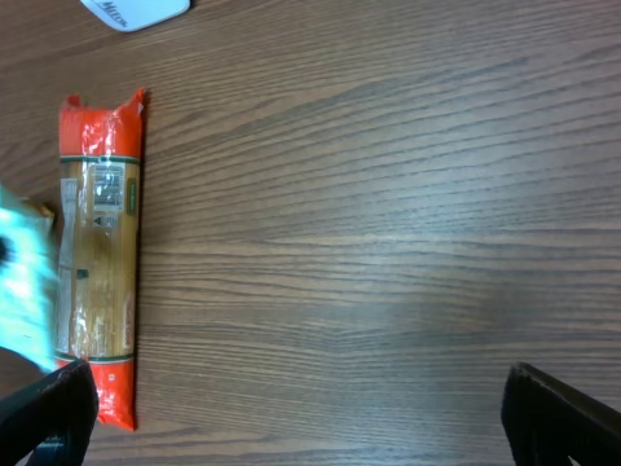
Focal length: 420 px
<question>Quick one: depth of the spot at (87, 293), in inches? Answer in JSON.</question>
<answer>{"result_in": 14.4}</answer>
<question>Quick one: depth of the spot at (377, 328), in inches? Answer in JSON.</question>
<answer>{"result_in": 12.9}</answer>
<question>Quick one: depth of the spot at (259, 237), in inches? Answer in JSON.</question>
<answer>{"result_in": 14.1}</answer>
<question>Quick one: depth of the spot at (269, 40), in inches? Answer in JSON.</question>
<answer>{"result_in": 14.1}</answer>
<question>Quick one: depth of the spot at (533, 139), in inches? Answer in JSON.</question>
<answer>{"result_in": 11.7}</answer>
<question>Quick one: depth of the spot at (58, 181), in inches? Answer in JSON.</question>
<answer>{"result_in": 16.8}</answer>
